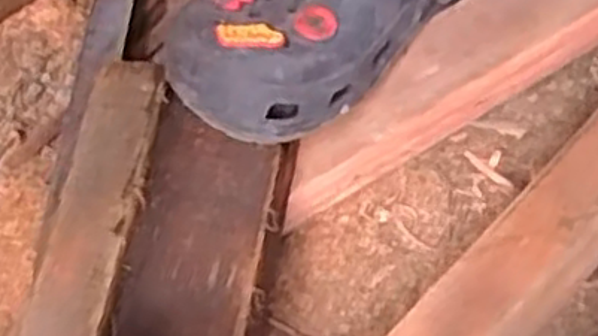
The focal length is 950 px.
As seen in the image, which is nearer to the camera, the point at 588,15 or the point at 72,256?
the point at 72,256

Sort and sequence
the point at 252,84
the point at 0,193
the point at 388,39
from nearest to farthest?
1. the point at 252,84
2. the point at 388,39
3. the point at 0,193

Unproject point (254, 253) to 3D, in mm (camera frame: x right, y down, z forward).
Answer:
(-21, 40, 456)

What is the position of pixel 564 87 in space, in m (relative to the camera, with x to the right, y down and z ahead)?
(0.157, -0.048, 0.561)

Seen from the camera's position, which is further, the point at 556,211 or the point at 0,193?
the point at 0,193

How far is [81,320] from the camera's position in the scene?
0.440m

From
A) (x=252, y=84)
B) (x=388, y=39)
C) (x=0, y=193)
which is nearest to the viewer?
(x=252, y=84)

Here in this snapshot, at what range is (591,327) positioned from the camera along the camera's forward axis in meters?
0.514

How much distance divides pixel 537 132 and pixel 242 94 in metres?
0.197

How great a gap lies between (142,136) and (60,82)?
0.140 m

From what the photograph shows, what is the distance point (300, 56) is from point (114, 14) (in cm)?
17.0

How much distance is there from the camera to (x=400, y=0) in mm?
498

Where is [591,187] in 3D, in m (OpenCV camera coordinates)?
(0.143, 0.009, 0.466)

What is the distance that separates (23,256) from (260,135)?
6.86 inches

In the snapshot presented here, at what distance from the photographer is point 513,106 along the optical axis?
558mm

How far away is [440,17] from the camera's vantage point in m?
0.540

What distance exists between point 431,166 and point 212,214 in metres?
0.145

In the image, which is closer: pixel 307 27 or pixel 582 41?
pixel 307 27

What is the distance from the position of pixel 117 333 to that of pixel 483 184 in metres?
0.221

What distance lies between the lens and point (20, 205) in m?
0.558

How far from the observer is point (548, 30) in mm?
527

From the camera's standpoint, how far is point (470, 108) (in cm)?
52.9

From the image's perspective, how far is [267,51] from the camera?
0.451 metres
